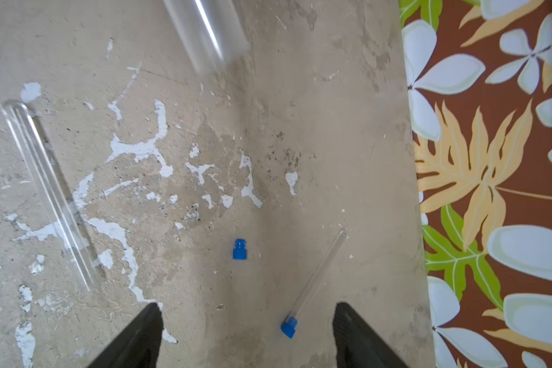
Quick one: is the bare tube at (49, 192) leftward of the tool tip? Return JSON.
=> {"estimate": true}
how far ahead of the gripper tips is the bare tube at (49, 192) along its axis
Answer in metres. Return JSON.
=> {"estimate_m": 0.104}
